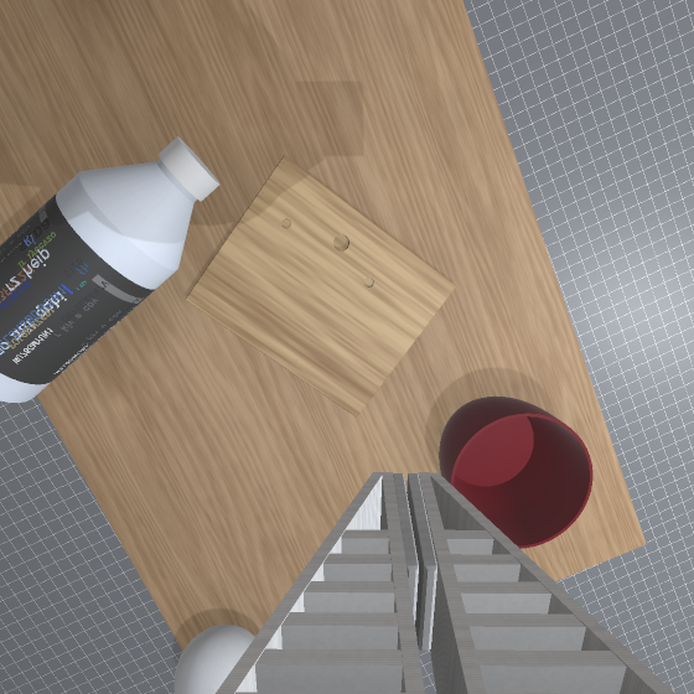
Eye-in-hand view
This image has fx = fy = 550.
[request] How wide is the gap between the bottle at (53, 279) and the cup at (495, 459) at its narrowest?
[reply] 17.5cm
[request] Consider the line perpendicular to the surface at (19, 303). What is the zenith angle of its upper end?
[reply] 1 degree
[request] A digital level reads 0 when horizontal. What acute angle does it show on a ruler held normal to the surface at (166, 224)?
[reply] 37 degrees
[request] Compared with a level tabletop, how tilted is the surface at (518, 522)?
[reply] 86 degrees
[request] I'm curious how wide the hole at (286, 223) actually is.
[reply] 0.5cm
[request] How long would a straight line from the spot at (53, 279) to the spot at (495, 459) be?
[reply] 27.1cm
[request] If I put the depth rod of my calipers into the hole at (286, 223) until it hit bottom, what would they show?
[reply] 0.4cm
